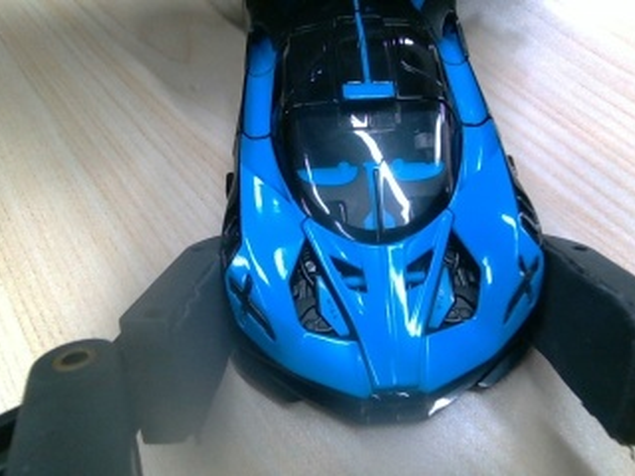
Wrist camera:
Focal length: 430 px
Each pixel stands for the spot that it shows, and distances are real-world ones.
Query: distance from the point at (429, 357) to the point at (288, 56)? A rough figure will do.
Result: ~7 cm
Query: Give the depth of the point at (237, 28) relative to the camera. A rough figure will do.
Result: ~17 cm
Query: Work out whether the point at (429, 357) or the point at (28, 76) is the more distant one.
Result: the point at (28, 76)
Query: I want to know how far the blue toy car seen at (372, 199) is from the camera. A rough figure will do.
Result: ~9 cm
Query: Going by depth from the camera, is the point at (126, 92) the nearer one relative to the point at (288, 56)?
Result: no
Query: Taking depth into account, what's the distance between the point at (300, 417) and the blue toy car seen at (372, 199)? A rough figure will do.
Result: ~5 cm
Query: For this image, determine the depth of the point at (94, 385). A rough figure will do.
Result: ~6 cm
